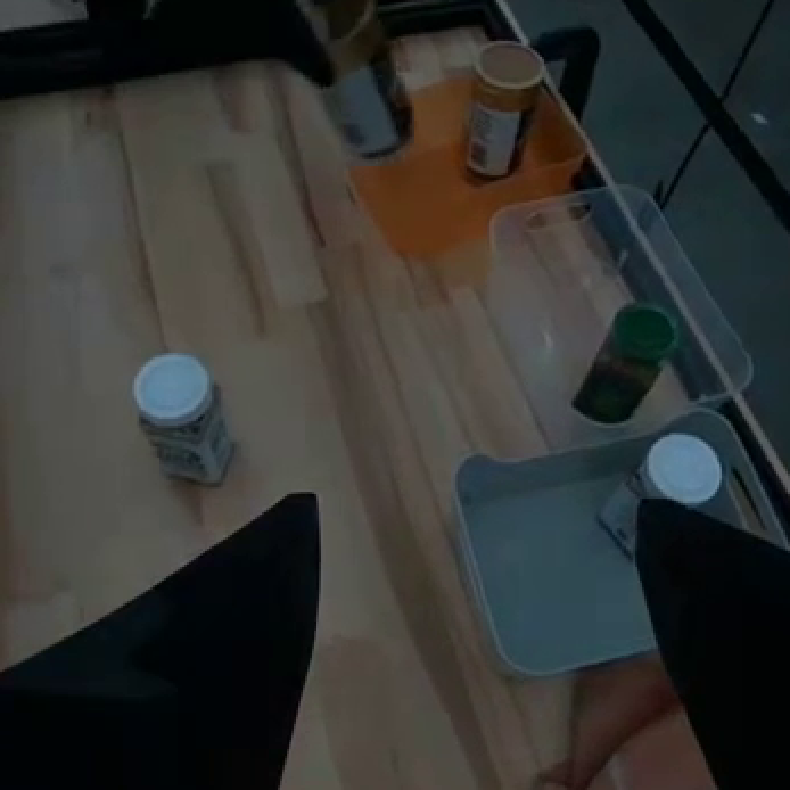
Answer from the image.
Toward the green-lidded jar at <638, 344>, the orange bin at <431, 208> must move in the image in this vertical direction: down.
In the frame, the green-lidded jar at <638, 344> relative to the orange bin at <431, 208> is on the right.
